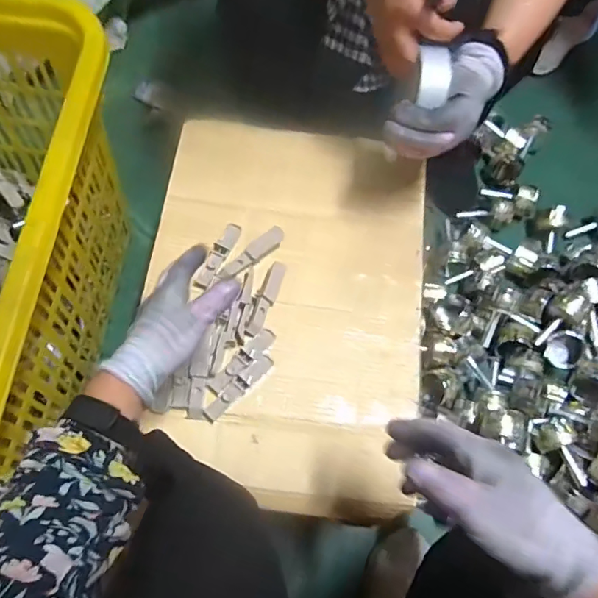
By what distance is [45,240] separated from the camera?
500 millimetres

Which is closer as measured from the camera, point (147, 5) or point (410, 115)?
point (410, 115)

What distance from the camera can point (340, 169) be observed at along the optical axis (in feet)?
2.22

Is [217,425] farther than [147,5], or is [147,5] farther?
[147,5]

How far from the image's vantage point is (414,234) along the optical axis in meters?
0.65

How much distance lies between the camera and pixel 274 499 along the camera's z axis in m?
0.46

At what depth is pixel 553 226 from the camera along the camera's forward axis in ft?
3.22

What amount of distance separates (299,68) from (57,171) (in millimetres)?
436

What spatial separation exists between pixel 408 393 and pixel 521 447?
35.8cm

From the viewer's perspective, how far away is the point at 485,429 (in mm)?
750

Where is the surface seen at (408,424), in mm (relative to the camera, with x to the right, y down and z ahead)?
(83, 96, 363)

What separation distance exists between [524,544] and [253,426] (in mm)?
308

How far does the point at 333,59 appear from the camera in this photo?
0.83 m

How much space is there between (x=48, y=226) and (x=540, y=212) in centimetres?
92.3

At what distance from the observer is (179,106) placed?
109.3cm

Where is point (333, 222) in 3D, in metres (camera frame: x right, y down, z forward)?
(0.044, -0.096, 0.659)

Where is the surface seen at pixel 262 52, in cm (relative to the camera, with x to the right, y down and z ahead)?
(-5.7, -36.1, 77.4)

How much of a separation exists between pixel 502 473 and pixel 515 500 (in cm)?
1.9

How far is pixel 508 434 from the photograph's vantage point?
73.4cm

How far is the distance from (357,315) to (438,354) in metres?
0.30

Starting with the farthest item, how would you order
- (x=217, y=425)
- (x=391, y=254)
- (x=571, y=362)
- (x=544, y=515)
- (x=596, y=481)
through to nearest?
(x=571, y=362)
(x=596, y=481)
(x=391, y=254)
(x=217, y=425)
(x=544, y=515)

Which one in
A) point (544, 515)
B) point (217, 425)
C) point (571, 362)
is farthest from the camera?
point (571, 362)
